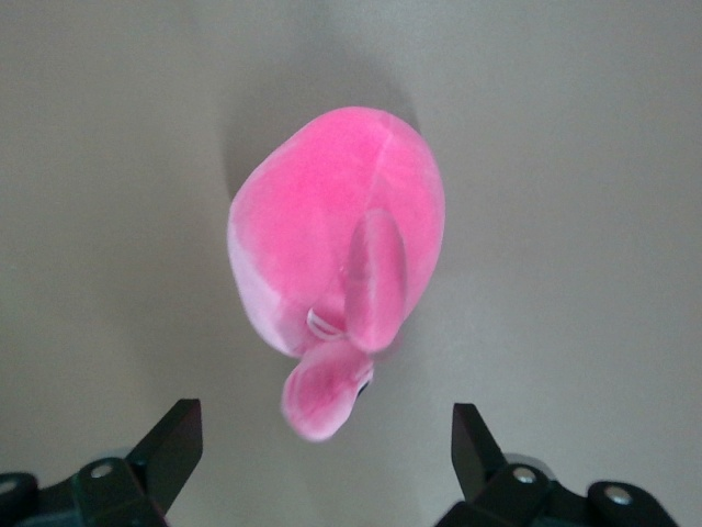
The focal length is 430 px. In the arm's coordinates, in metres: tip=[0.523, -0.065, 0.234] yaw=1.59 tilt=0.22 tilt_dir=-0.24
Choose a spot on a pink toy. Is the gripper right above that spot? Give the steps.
Pink toy: pixel (335, 235)
Where the gripper would land: (339, 359)
Gap right in the picture ≈ -0.002 m
Gap up in the picture ≈ 0.061 m
Picture right, in the arm's axes = (cos(yaw), sin(yaw)) = (cos(1.59), sin(1.59)) = (-0.019, 1.000)
Picture up, in the arm's axes = (-sin(yaw), cos(yaw)) = (-1.000, -0.019)
Move = gap right × picture right + gap up × picture up = -0.002 × (-0.019, 1.000) + 0.061 × (-1.000, -0.019) = (-0.061, -0.003) m
New position = tip + move = (0.523, -0.065) + (-0.061, -0.003) = (0.462, -0.068) m
Distance to move = √((-0.061)² + (-0.003)²) = 0.061 m
Lined up (within 0.02 m)? 0.061 ≥ 0.02, so no
